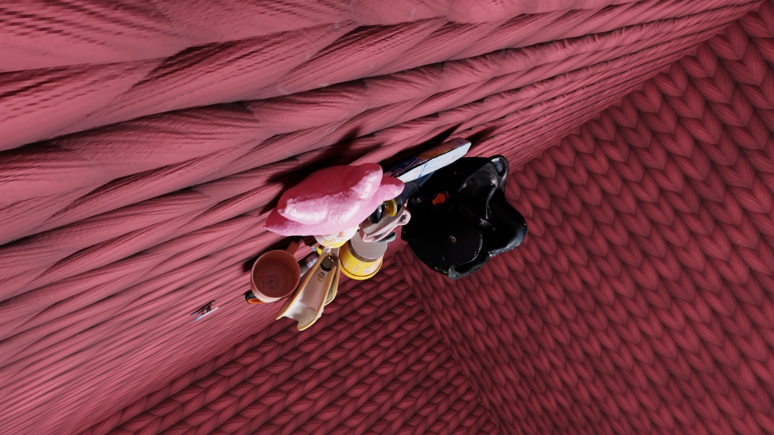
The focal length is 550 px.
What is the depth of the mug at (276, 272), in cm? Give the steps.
Endpoints: (298, 242), (249, 303)
Physical span ~ 13.9 cm
Span in pixels = sqrt((298 - 249)**2 + (303 - 242)**2) = 78 px
Distance = focal length * physical span / span in pixels = 550 * 13.9 / 78 = 98.0 cm
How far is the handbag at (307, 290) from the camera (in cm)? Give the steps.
Endpoints: (337, 249), (290, 318)
Physical span ~ 15.3 cm
Span in pixels = sqrt((337 - 290)**2 + (318 - 249)**2) = 83 px
Distance = focal length * physical span / span in pixels = 550 * 15.3 / 83 = 101.4 cm
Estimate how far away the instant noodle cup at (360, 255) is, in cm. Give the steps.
Endpoints: (358, 231), (343, 273)
Physical span ~ 11.0 cm
Span in pixels = sqrt((358 - 343)**2 + (273 - 231)**2) = 45 px
Distance = focal length * physical span / span in pixels = 550 * 11.0 / 45 = 134.4 cm
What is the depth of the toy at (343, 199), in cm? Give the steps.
Endpoints: (264, 227), (401, 181)
Physical span ~ 17.2 cm
Span in pixels = sqrt((401 - 264)**2 + (227 - 181)**2) = 145 px
Distance = focal length * physical span / span in pixels = 550 * 17.2 / 145 = 65.2 cm
